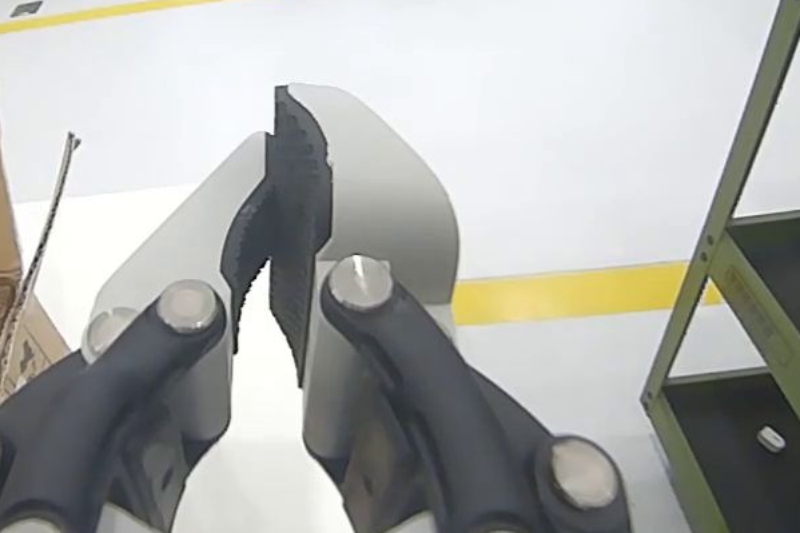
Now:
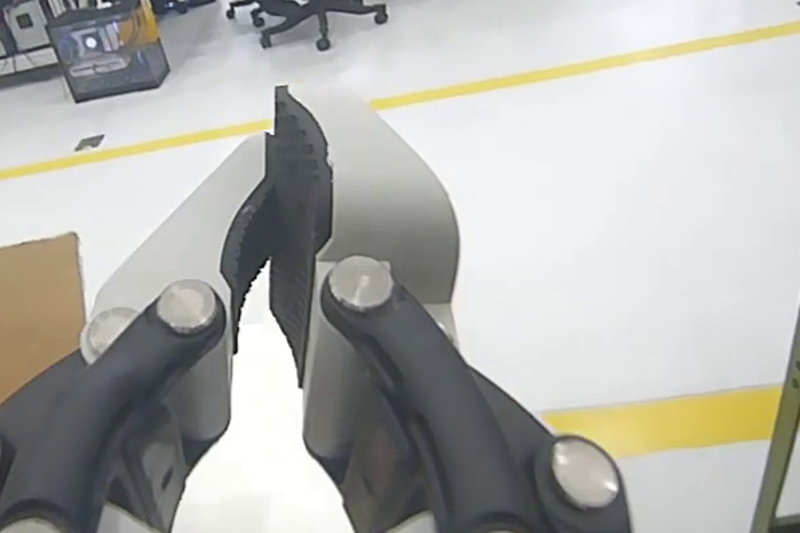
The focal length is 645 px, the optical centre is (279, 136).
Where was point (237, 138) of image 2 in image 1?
[182, 9]
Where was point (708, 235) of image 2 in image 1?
[639, 124]
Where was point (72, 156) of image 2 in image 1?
[8, 23]
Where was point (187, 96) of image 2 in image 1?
out of view
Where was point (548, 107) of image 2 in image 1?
out of view
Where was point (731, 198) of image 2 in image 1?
[665, 90]
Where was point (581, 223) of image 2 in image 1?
[520, 108]
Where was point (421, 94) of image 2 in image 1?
out of view
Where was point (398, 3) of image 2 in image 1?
out of view
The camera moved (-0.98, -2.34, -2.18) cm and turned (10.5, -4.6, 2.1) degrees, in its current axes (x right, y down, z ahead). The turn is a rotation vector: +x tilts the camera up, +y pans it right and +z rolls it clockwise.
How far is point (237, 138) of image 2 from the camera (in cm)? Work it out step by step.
In image 1: (182, 9)
Lens distortion: small
Corrected for the turn = (182, 9) rotated by (-10.5, 4.6, -2.1) degrees = (234, 132)
Parallax in y = 132 - 138 = -6 px, too small to triangulate
Depth by eye ≈ 241.6 cm
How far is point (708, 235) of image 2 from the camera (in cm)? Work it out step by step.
In image 1: (639, 124)
Lens distortion: too large to triangulate
Depth by eye ≈ 139.6 cm
